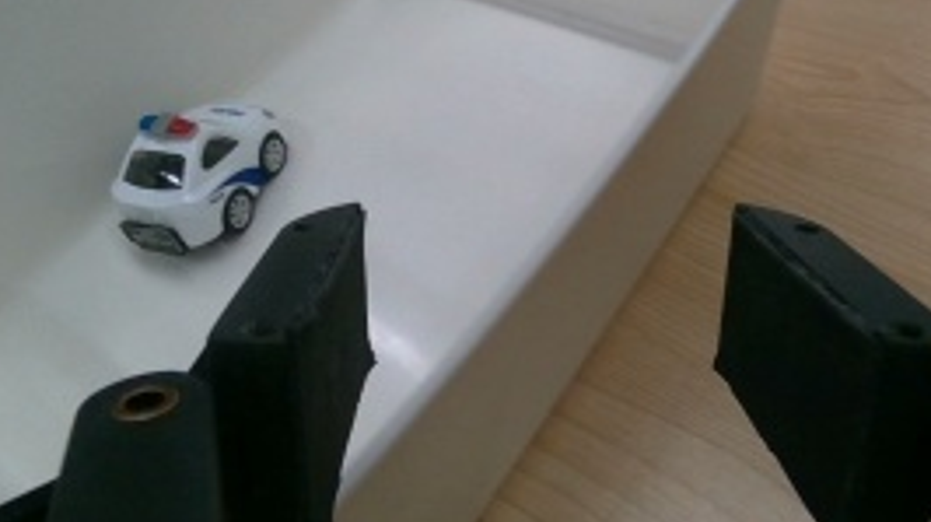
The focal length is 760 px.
Query: Would the small white toy police car be narrow enough to fit between fingers spread 25 mm apart? Answer yes or no.
Result: no
Query: Which horizontal direction in the frame leads the white bin at pixel (491, 22) to the small white toy police car?
Result: left
Query: On screen, is the white bin at pixel (491, 22) positioned down or up compared with the small white toy police car?
Result: up
